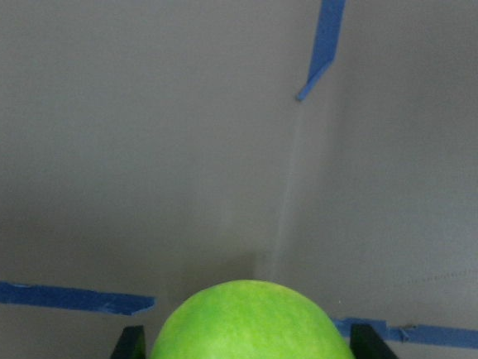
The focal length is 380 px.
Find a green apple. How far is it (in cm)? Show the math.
Position in the image: (245, 338)
Edges: (157, 338), (341, 338)
Span in pixels = 341 − 157 = 184 px
Actual span ≈ 7.0 cm
Depth = focal length × actual span ÷ span in pixels = 380 × 7.0 ÷ 184 = 14.5 cm
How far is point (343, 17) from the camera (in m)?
0.158
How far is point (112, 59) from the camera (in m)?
0.156
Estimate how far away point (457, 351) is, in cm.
18.8
